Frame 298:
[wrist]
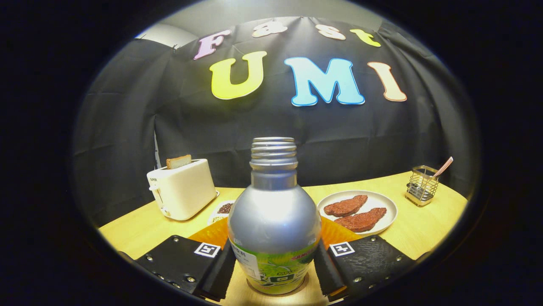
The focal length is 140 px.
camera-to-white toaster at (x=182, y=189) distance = 0.299 metres
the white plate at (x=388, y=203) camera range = 0.239 metres
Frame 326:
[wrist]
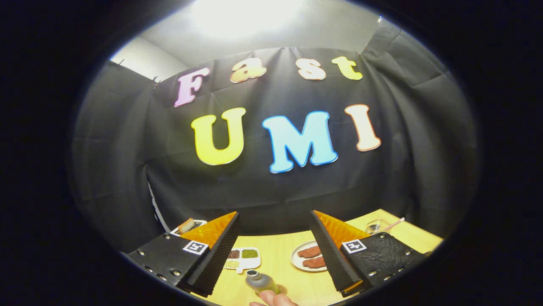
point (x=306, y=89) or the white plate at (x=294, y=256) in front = the white plate at (x=294, y=256)
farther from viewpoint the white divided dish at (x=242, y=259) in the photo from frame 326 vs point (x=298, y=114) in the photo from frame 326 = point (x=298, y=114) in the photo from frame 326
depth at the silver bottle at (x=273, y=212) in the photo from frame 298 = 0.072 metres
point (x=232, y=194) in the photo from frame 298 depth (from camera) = 0.498 metres
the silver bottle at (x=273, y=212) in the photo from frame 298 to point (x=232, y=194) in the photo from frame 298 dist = 0.474 metres
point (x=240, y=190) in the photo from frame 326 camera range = 0.647 metres
